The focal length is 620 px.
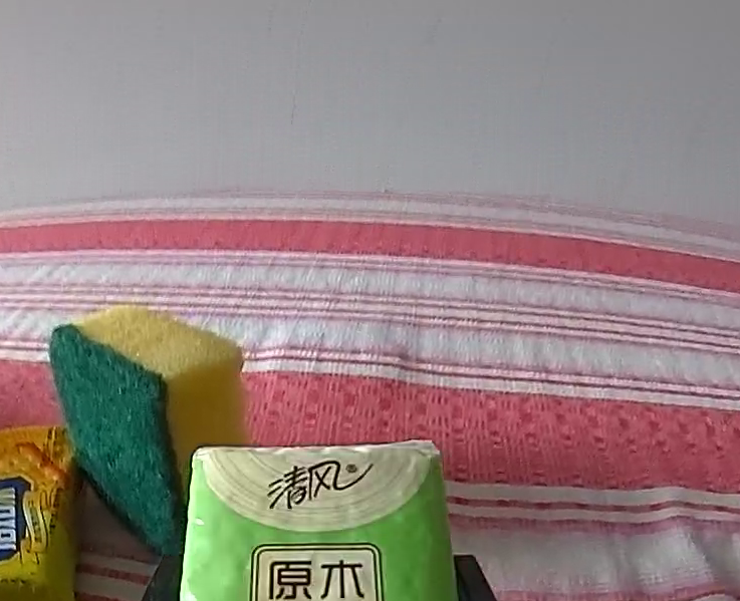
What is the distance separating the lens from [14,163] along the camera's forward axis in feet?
1.298

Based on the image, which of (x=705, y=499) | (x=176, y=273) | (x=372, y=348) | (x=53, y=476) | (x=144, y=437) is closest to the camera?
(x=144, y=437)

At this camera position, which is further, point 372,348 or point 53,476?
point 372,348

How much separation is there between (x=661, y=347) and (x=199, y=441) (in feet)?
0.699

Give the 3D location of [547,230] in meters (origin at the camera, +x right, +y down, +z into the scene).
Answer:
(0.106, -0.044, 0.358)

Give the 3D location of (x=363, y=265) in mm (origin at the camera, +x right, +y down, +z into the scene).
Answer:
(-3, -18, 318)

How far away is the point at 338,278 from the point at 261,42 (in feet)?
0.542

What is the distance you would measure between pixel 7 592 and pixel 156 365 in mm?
76

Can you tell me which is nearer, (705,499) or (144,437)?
(144,437)

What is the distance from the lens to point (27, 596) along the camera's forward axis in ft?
0.425

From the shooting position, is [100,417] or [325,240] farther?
[325,240]

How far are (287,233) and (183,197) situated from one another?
0.318 feet

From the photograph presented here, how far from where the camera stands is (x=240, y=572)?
9.2cm

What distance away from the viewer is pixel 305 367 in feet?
0.799

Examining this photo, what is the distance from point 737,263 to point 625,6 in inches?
6.74

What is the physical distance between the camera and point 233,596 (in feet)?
0.293

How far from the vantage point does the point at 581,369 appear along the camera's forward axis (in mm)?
245

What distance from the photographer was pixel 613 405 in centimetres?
22.5

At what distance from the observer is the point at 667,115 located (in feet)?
1.175

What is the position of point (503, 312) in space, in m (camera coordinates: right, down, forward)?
(0.061, 0.004, 0.281)

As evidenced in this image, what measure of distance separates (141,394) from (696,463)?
18.7cm

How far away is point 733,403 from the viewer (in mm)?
228

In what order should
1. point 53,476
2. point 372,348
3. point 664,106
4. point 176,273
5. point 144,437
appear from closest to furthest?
point 144,437 < point 53,476 < point 372,348 < point 176,273 < point 664,106
